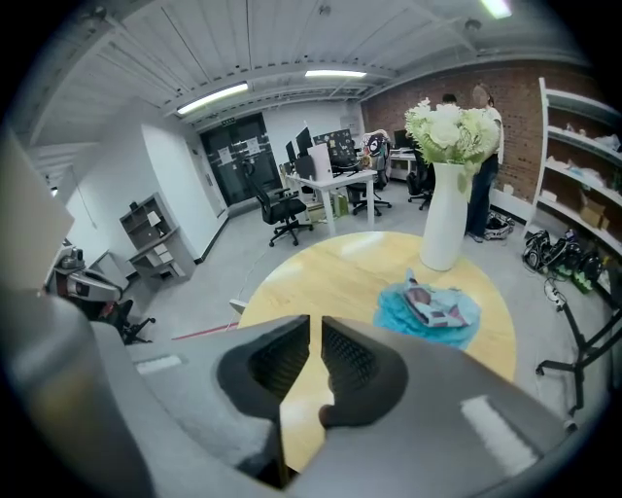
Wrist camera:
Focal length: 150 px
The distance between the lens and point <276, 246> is 1.99 meters.
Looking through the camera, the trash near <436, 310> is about 0.15 meters away.
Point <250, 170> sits 1.48 meters from the camera.
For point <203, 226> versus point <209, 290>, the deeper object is point <203, 226>.
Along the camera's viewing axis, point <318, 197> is 2.24 meters out.
